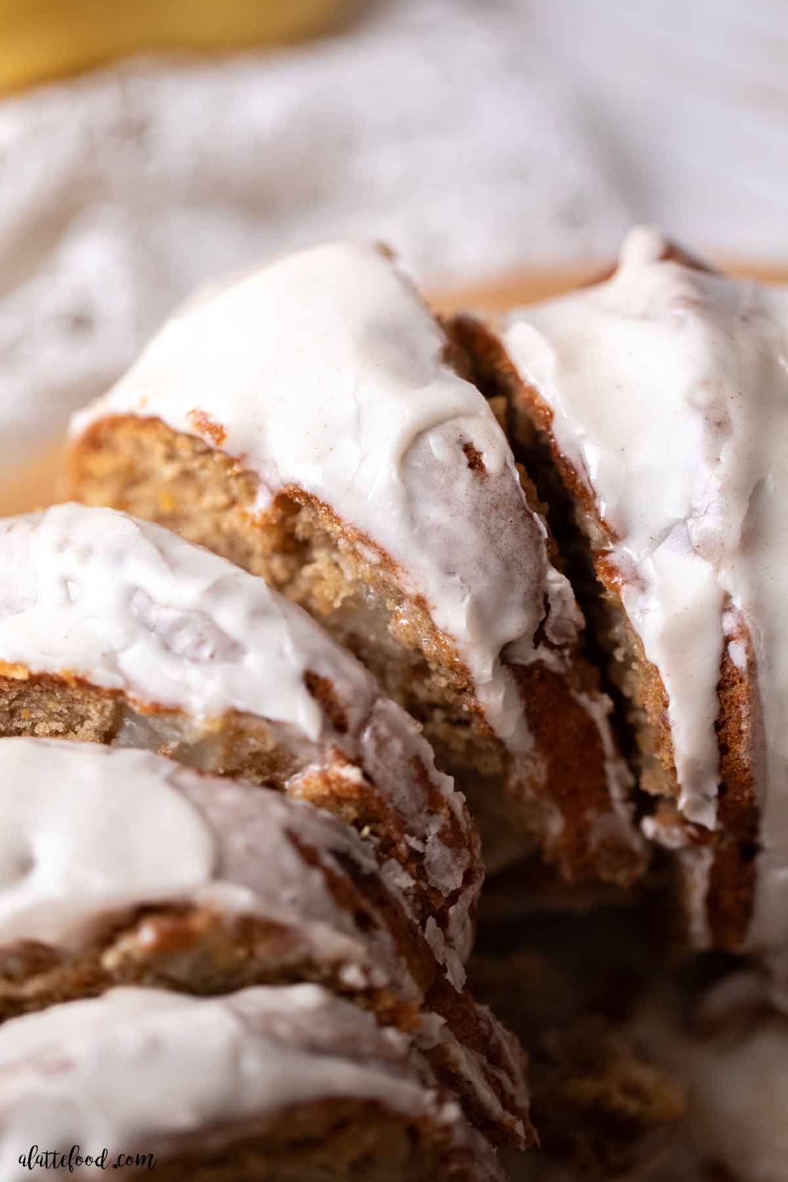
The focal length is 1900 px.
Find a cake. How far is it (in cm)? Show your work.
Location: (381, 527)
Edge pixels: (192, 301), (641, 873)
Size in the image = √((641 − 192)² + (873 − 301)²) = 727 px
True size ≈ 8.0 cm
Depth = focal length × true size ÷ size in the image = 1900 × 8.0 ÷ 727 = 20.9 cm
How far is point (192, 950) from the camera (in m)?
0.175
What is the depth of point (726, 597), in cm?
20.2
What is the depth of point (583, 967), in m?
0.254
